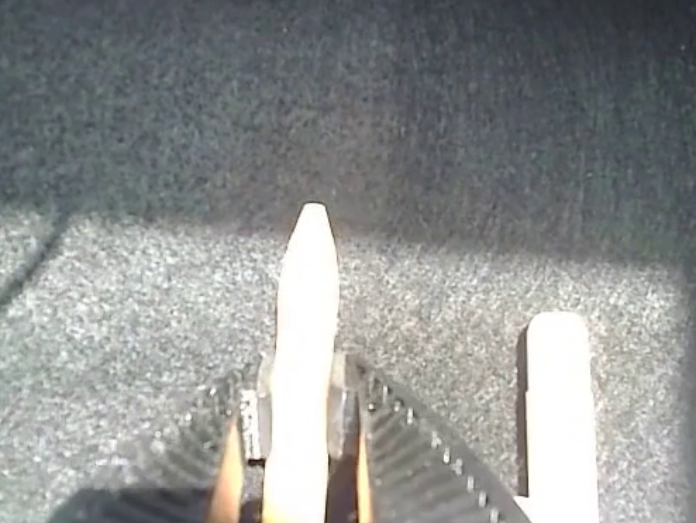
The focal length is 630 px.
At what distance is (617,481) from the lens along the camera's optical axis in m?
0.139

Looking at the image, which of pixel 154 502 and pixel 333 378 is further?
pixel 333 378

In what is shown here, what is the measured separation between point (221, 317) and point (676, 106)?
0.116 meters

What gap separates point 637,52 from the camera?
0.153 m

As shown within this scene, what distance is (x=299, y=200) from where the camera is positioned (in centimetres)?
14.0

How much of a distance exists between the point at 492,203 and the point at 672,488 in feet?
0.244

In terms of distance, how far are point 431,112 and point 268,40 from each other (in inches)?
1.57

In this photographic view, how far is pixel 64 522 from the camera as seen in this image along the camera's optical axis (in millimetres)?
87

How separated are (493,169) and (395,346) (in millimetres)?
46

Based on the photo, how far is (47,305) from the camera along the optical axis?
0.131m

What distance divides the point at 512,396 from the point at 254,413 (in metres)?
0.057

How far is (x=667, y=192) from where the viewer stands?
14.9 centimetres

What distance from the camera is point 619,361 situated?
0.469 ft

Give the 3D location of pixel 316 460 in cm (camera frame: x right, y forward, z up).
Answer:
(-0.6, 12.8, -4.0)

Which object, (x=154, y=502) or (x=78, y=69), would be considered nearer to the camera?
(x=154, y=502)

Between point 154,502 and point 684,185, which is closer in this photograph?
point 154,502

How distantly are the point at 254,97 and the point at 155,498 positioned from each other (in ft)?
0.285

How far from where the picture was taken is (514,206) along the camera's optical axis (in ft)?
0.476

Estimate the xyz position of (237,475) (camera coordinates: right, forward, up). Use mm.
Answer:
(-20, 111, -38)

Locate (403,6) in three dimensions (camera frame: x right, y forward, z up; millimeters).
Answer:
(13, 148, 58)

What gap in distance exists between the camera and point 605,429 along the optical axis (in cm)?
14.1
